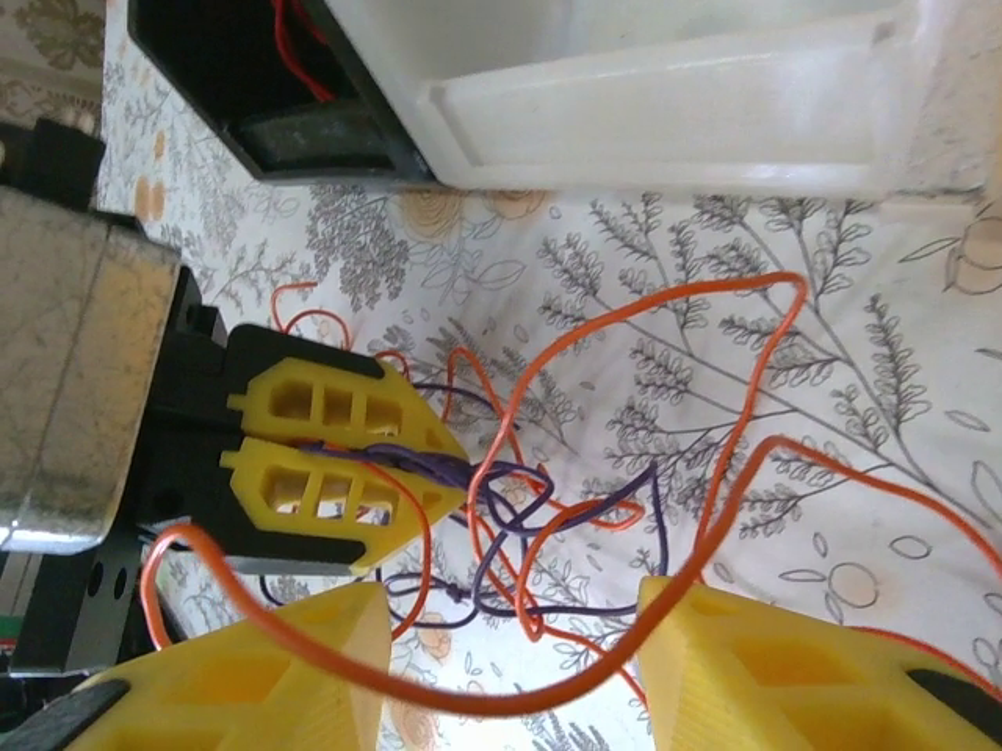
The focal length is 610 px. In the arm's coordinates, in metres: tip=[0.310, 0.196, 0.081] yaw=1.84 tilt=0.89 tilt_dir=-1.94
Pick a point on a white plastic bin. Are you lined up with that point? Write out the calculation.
White plastic bin: pixel (686, 94)
Where the gripper would land if lowered vertically: (719, 533)
Error right in the picture ≈ 0.018 m (measured in the arm's xy plane; from this camera angle, the point appears left of the landing spot)
Error up in the picture ≈ 0.083 m
Picture right, in the arm's axes = (cos(yaw), sin(yaw)) = (cos(1.84), sin(1.84)) = (-0.266, 0.964)
Picture up, in the arm's axes = (-sin(yaw), cos(yaw)) = (-0.964, -0.266)
Move = error right · picture right + error up · picture up = 0.018 · (-0.266, 0.964) + 0.083 · (-0.964, -0.266) = (-0.085, -0.005) m
Goal = tip + move = (0.310, 0.196) + (-0.085, -0.005) = (0.225, 0.191) m
Length of the move = √((-0.085)² + (-0.005)²) = 0.085 m
Lined up (within 0.02 m)? 0.085 ≥ 0.02, so no
